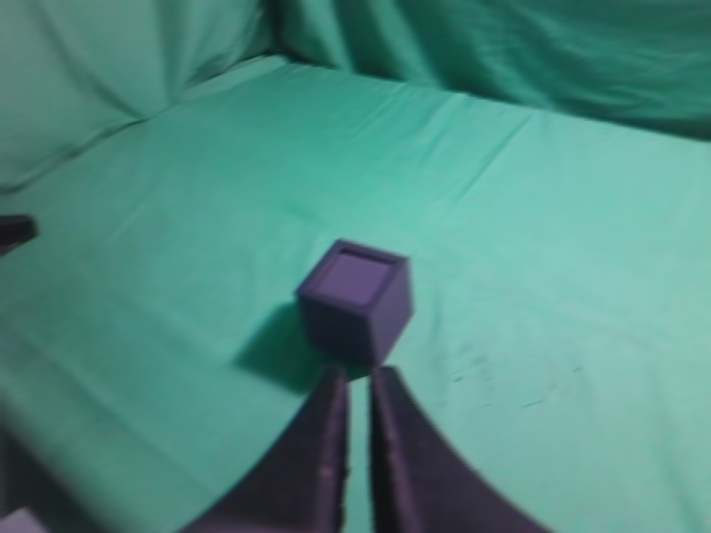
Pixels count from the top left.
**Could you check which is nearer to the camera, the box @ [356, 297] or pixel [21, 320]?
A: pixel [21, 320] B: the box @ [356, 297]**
B

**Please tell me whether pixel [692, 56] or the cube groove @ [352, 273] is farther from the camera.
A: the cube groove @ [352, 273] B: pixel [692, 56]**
B

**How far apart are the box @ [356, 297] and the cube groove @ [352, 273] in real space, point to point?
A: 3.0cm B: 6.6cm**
A

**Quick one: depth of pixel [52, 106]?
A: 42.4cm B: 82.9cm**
B

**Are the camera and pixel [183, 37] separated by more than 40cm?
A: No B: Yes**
B

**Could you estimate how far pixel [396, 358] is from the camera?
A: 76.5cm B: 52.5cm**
B

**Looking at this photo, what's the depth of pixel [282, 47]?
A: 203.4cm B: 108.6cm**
B

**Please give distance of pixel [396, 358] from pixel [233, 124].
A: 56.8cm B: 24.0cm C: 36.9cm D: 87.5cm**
A

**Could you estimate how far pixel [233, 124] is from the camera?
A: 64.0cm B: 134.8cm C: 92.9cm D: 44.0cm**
C

